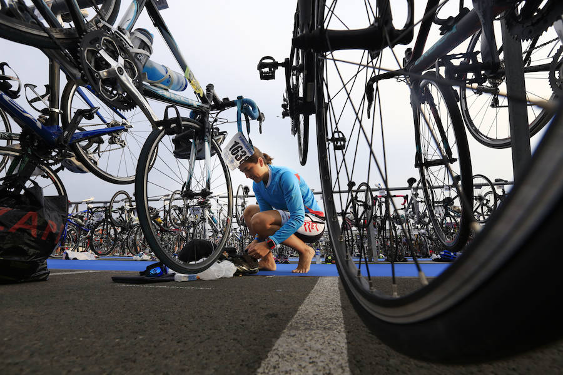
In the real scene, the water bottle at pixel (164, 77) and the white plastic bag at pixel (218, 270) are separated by 3 feet, point to point.
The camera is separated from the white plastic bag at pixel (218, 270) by 5 feet.
